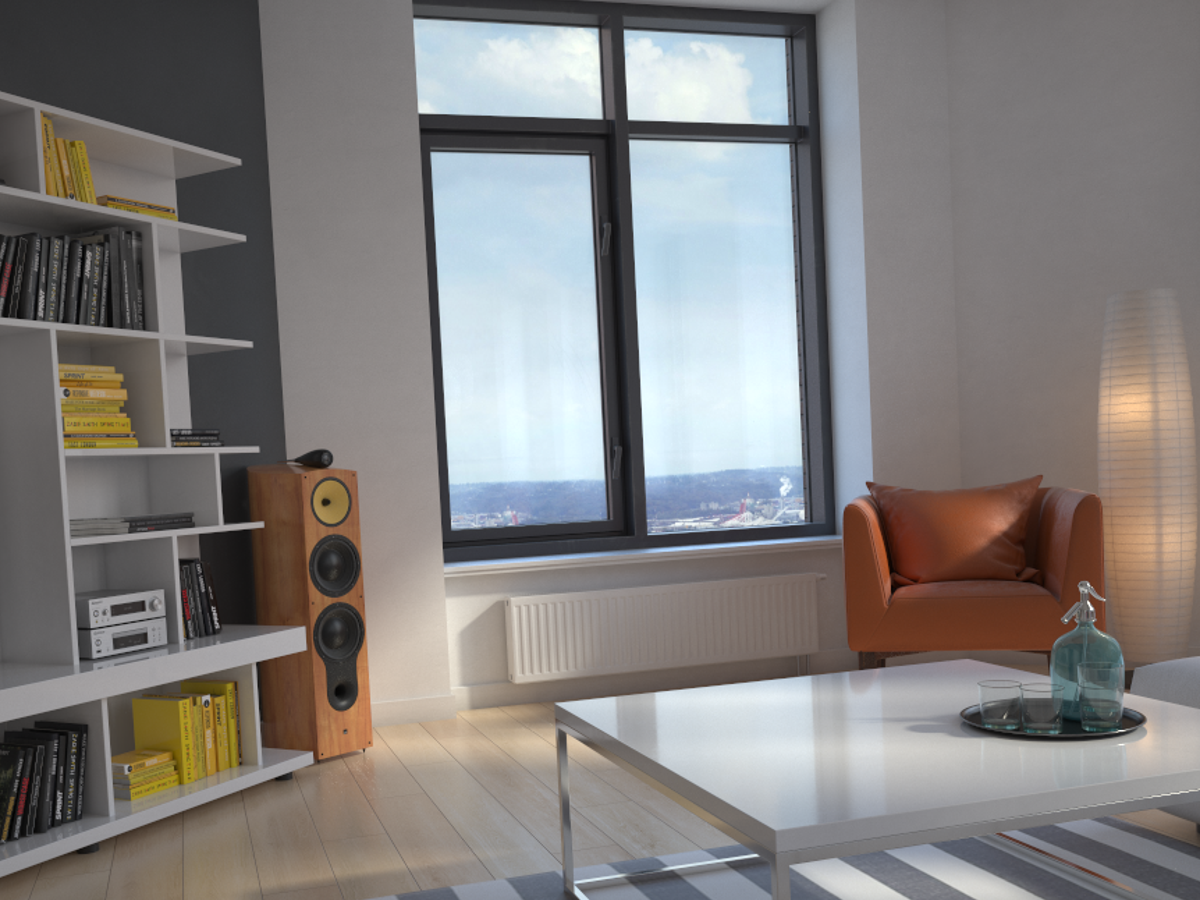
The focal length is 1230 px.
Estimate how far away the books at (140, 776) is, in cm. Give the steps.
Endpoints: (113, 781), (175, 769)
Real size ≈ 18.9 cm
Size in the image = √((175 - 113)² + (781 - 769)²) = 63 px
Distance = focal length · real size / size in the image = 1230 · 18.9 / 63 = 369.0 cm
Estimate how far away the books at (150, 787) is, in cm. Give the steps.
Endpoints: (113, 789), (179, 781)
Real size ≈ 19.8 cm
Size in the image = √((179 - 113)² + (789 - 781)²) = 66 px
Distance = focal length · real size / size in the image = 1230 · 19.8 / 66 = 369.0 cm
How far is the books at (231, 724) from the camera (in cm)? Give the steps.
Endpoints: (186, 680), (240, 763)
Real size ≈ 32.4 cm
Size in the image = √((240 - 186)² + (763 - 680)²) = 99 px
Distance = focal length · real size / size in the image = 1230 · 32.4 / 99 = 402.5 cm
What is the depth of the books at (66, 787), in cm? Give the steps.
Endpoints: (40, 724), (70, 821)
Real size ≈ 28.4 cm
Size in the image = √((70 - 40)² + (821 - 724)²) = 102 px
Distance = focal length · real size / size in the image = 1230 · 28.4 / 102 = 342.5 cm
